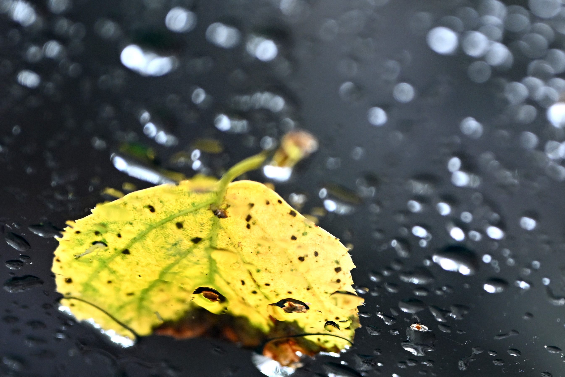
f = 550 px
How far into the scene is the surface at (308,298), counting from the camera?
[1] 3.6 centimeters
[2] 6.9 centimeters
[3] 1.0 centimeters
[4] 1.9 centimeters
[2]
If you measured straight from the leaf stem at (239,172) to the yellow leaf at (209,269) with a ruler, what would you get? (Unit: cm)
1.7 centimeters
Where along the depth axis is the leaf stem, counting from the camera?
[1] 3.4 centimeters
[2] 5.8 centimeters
[2]
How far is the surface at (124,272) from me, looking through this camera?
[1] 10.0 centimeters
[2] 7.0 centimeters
[2]
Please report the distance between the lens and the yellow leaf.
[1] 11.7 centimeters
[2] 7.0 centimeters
[2]
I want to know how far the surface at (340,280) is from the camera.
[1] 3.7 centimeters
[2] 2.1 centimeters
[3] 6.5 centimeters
[3]
